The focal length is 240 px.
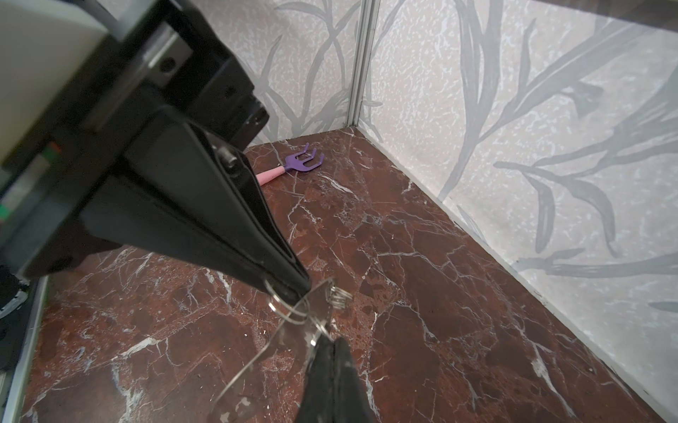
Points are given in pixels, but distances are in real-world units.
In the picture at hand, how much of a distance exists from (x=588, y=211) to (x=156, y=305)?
0.668 metres

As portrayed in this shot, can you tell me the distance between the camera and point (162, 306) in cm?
35.3

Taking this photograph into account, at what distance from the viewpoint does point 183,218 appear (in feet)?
0.276

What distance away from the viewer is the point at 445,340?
36.1 cm

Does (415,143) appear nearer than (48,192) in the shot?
No

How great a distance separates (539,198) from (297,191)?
18.02 inches

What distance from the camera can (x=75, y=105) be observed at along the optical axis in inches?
2.93

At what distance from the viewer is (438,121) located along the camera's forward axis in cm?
54.7

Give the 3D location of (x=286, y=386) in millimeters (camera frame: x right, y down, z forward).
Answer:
(-56, 208, 305)

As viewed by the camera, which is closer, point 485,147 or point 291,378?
point 291,378

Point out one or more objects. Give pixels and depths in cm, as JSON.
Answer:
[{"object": "purple toy rake", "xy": [293, 163], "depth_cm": 59.4}]

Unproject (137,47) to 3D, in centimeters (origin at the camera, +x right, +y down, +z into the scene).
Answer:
(-6.2, -5.1, 7.7)

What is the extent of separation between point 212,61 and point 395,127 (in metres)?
0.641

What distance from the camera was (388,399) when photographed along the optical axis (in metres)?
0.306

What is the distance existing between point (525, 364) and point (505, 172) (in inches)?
11.93

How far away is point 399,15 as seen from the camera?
1.836 feet

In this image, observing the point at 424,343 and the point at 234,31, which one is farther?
the point at 234,31

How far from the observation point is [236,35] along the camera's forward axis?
53.3 cm
